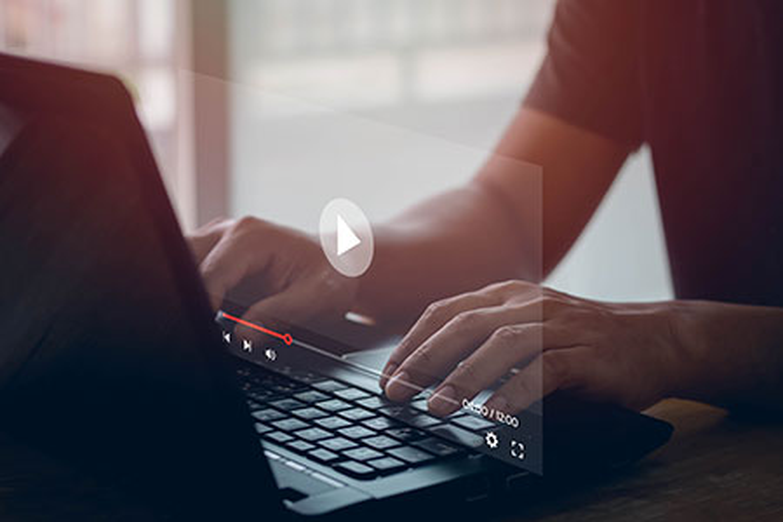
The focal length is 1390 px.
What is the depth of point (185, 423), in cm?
53.4
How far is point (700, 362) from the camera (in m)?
0.758
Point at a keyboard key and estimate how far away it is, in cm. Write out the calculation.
Location: (437, 446)
Edge pixels: (414, 442), (460, 451)
Apparent span = sqrt((460 - 414)^2 + (451 - 442)^2) = 47 px
Real span: about 2.0 cm
Distance = focal length * real span / apparent span = 1390 * 2.0 / 47 = 59.1 cm
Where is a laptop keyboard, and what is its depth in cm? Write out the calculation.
Location: (354, 425)
Edge pixels: (247, 402), (482, 442)
Apparent span = sqrt((482 - 247)^2 + (442 - 402)^2) = 238 px
Real span: about 10.8 cm
Distance = focal length * real span / apparent span = 1390 * 10.8 / 238 = 63.1 cm
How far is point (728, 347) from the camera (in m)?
0.768
